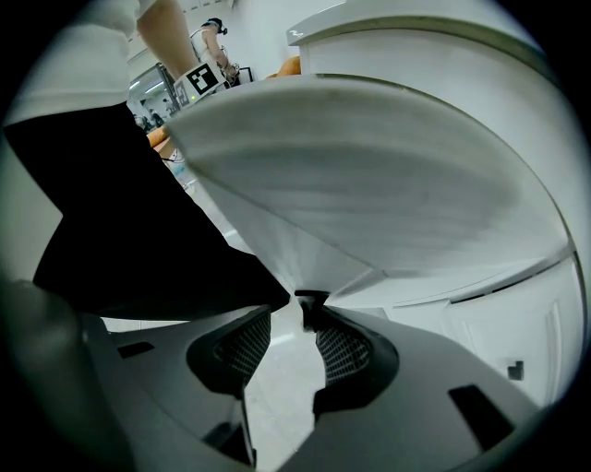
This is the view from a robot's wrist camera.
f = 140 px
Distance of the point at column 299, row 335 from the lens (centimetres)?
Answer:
That's 55.1cm.
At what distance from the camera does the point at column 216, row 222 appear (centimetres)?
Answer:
Close to 89.4cm.
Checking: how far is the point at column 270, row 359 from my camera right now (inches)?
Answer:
That's 20.1in.
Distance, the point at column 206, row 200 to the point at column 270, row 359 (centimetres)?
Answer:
About 117.1cm apart.
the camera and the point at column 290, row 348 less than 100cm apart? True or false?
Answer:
true
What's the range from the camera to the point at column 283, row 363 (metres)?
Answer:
Approximately 0.490m.
